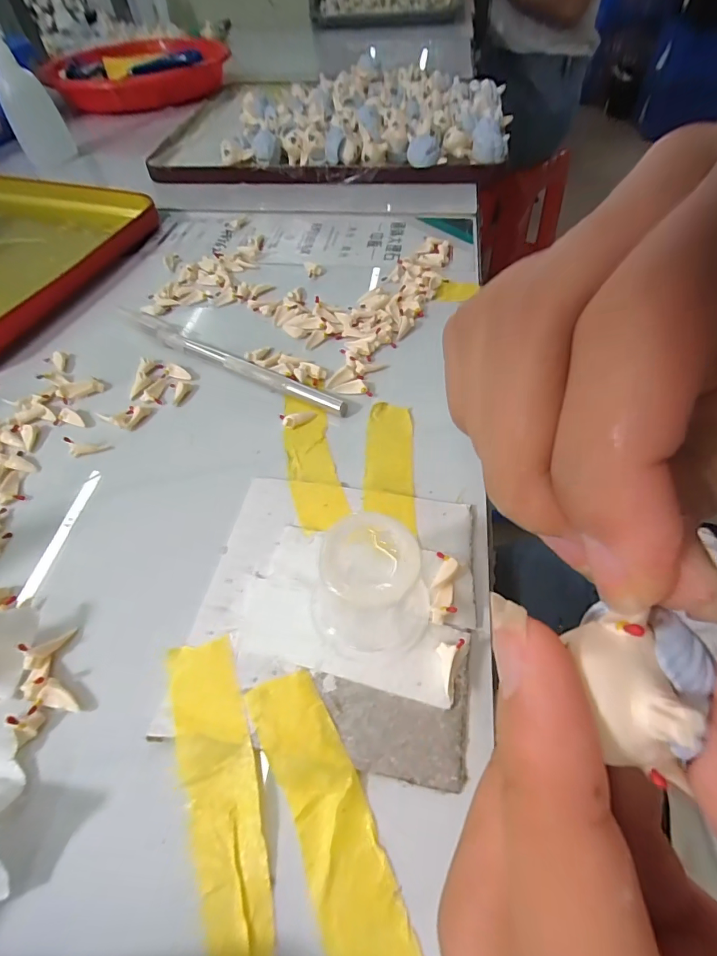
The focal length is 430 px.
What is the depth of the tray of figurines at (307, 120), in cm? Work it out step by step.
Endpoints: (149, 156), (507, 156)
Real span ~ 33.5 cm
Span in pixels = 507 - 149 = 358 px
Distance = focal length * real span / span in pixels = 430 * 33.5 / 358 = 40.2 cm
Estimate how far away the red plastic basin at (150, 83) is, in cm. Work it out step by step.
Endpoints: (41, 81), (231, 54)
Real span ~ 23.7 cm
Span in pixels = sqrt((231 - 41)**2 + (81 - 54)**2) = 192 px
Distance = focal length * real span / span in pixels = 430 * 23.7 / 192 = 53.1 cm
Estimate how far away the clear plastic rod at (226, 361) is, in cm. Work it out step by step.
Endpoints: (125, 314), (349, 408)
Real span ~ 12.5 cm
Span in pixels = sqrt((349 - 125)**2 + (408 - 314)**2) = 243 px
Distance = focal length * real span / span in pixels = 430 * 12.5 / 243 = 22.1 cm
